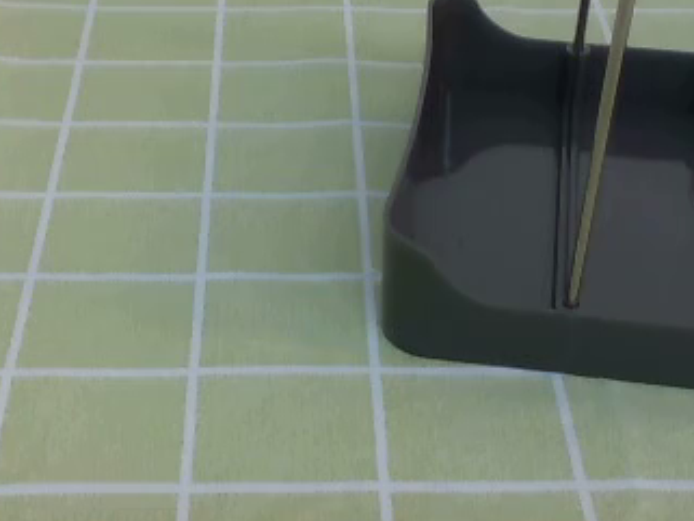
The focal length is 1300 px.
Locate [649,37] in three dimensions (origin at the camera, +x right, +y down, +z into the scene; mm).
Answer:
(118, -87, 518)

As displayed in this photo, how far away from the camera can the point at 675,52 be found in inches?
18.15

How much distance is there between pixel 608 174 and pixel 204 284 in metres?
0.15

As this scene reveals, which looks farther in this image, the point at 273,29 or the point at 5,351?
the point at 273,29

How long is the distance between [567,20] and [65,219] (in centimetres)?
22.7

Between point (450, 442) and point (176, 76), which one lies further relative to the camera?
point (176, 76)

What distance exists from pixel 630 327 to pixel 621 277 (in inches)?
2.01

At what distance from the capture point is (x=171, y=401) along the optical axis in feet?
1.15

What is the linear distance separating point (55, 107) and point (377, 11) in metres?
0.14

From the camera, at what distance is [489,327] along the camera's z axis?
1.168ft

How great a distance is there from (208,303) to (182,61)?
0.14 metres

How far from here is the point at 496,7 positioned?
1.761ft

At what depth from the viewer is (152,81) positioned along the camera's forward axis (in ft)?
1.59

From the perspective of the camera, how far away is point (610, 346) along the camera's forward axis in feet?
1.17

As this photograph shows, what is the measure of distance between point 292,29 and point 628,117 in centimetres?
13.7

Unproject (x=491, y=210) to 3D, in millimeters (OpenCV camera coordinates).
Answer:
(47, -16, 427)

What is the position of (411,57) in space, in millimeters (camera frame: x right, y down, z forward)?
(25, -78, 503)

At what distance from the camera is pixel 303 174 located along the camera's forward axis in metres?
0.44

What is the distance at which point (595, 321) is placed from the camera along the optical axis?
1.153 ft

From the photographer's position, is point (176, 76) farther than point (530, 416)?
Yes

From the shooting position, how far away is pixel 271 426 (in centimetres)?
34.4
